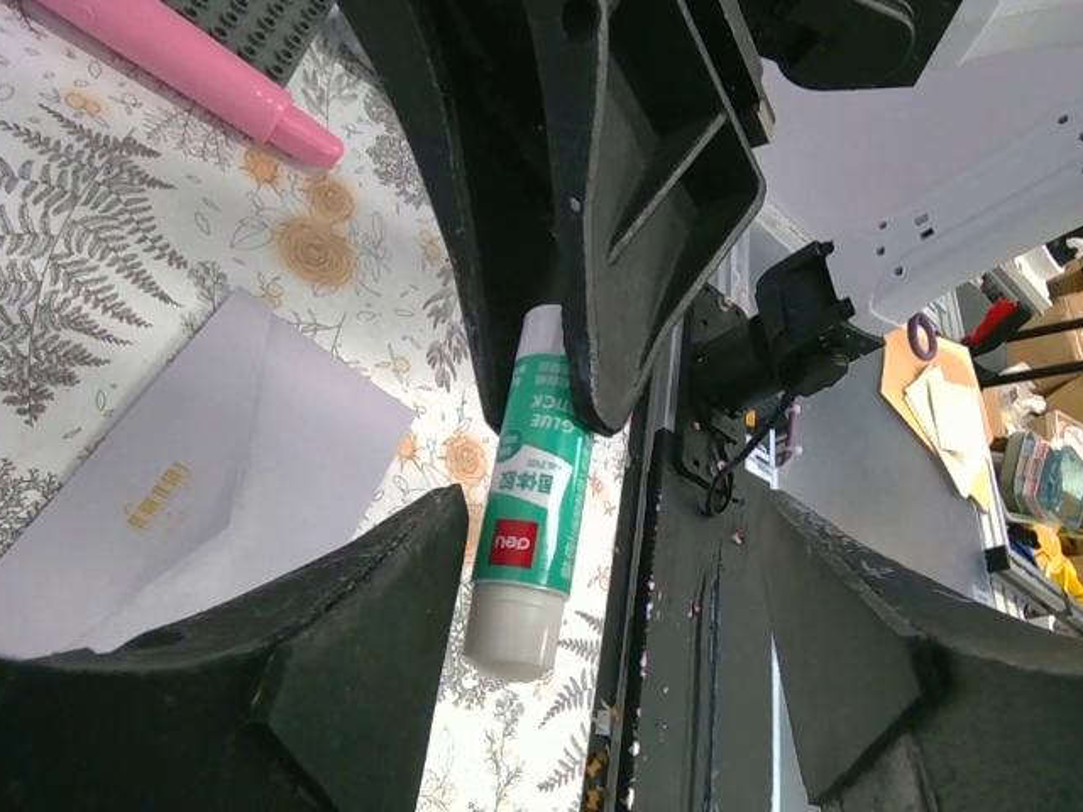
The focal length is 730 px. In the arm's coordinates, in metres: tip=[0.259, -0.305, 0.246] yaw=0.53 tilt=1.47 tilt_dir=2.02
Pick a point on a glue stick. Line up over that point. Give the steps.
Glue stick: pixel (542, 457)
Where the gripper would land: (255, 691)
Gap right in the picture ≈ -0.017 m, after correcting for the viewing angle (in raw pixels, the point is right of the landing spot)
Gap up in the picture ≈ 0.004 m
Picture right, in the arm's axes = (cos(yaw), sin(yaw)) = (cos(0.53), sin(0.53)) = (0.863, 0.506)
Picture up, in the arm's axes = (-sin(yaw), cos(yaw)) = (-0.506, 0.863)
Move = gap right · picture right + gap up · picture up = -0.017 · (0.863, 0.506) + 0.004 · (-0.506, 0.863) = (-0.017, -0.005) m
New position = tip + move = (0.259, -0.305) + (-0.017, -0.005) = (0.242, -0.310) m
Distance to move = √((-0.017)² + (-0.005)²) = 0.018 m
Already lined up (within 0.02 m)? 0.018 < 0.02, so yes
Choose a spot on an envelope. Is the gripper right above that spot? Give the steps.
Envelope: pixel (222, 486)
Where the gripper would land: (255, 691)
Gap right in the picture ≈ -0.036 m
Gap up in the picture ≈ 0.081 m
Picture right, in the arm's axes = (cos(yaw), sin(yaw)) = (cos(0.53), sin(0.53)) = (0.863, 0.506)
Picture up, in the arm's axes = (-sin(yaw), cos(yaw)) = (-0.506, 0.863)
Move = gap right · picture right + gap up · picture up = -0.036 · (0.863, 0.506) + 0.081 · (-0.506, 0.863) = (-0.072, 0.052) m
New position = tip + move = (0.259, -0.305) + (-0.072, 0.052) = (0.187, -0.253) m
Distance to move = √((-0.072)² + 0.052²) = 0.089 m
Lined up (within 0.02 m)? 0.089 ≥ 0.02, so no
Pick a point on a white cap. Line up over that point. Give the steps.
White cap: pixel (511, 630)
Where the gripper would land: (255, 691)
Gap right in the picture ≈ -0.016 m, after correcting for the viewing angle (in raw pixels, the point is right of the landing spot)
Gap up in the picture ≈ -0.028 m, after correcting for the viewing angle (in raw pixels, the point is above the landing spot)
Picture right, in the arm's axes = (cos(yaw), sin(yaw)) = (cos(0.53), sin(0.53)) = (0.863, 0.506)
Picture up, in the arm's axes = (-sin(yaw), cos(yaw)) = (-0.506, 0.863)
Move = gap right · picture right + gap up · picture up = -0.016 · (0.863, 0.506) + (-0.028) · (-0.506, 0.863) = (0.000, -0.032) m
New position = tip + move = (0.259, -0.305) + (0.000, -0.032) = (0.259, -0.337) m
Distance to move = √(0.000² + (-0.032)²) = 0.032 m
Already lined up (within 0.02 m)? 0.032 ≥ 0.02, so no
